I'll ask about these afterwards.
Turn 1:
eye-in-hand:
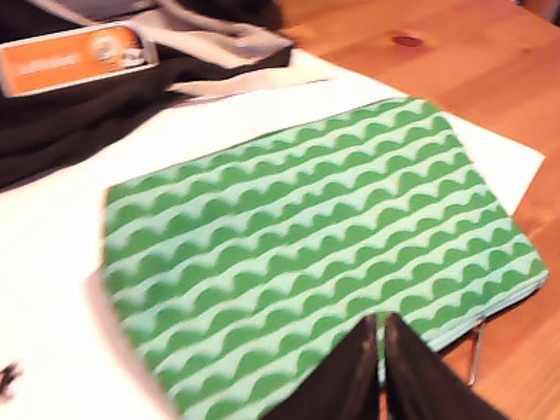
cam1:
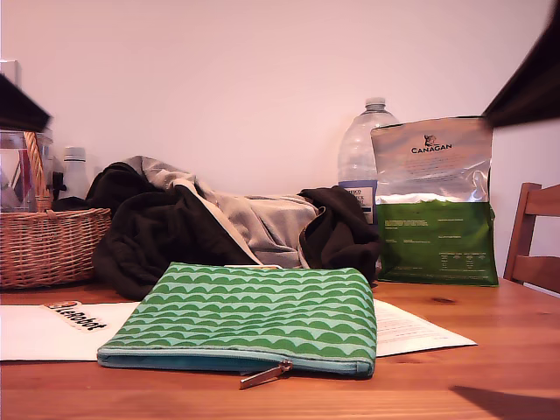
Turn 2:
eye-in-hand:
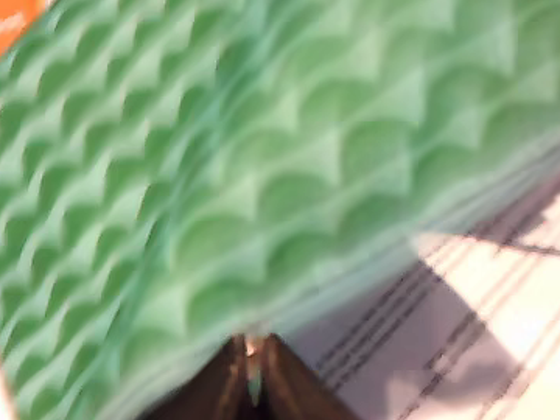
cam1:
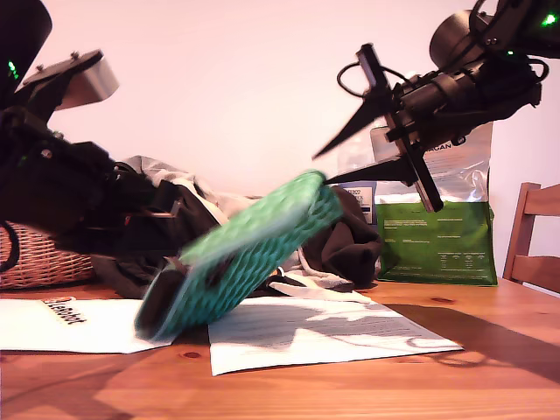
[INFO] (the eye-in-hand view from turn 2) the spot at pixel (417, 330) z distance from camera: 239 millimeters
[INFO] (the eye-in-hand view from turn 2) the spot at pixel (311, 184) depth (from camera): 132 millimeters
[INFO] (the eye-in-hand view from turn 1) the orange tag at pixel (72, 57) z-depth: 468 millimeters
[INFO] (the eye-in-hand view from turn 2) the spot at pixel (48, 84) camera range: 185 millimeters
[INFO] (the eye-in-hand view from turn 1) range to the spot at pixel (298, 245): 338 millimeters
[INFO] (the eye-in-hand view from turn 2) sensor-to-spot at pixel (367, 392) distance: 222 millimeters
